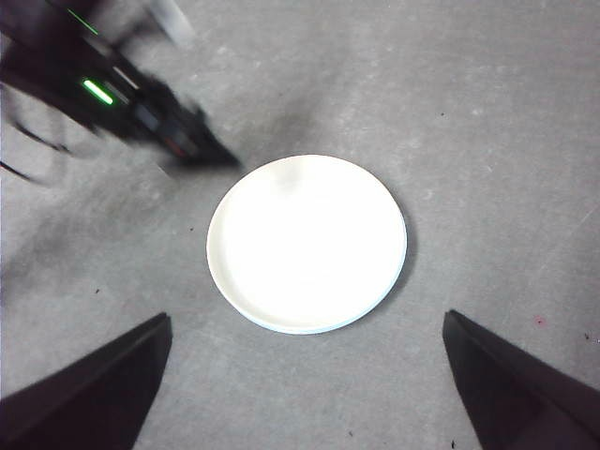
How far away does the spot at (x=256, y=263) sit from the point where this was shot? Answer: 45.0 cm.
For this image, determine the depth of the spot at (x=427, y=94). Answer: 55.7 cm.
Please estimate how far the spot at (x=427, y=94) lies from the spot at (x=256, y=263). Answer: 31.9 cm.
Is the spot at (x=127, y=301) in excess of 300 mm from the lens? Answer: Yes.
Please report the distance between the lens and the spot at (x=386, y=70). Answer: 59.5 cm.
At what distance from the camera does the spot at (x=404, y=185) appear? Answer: 48.5 cm.
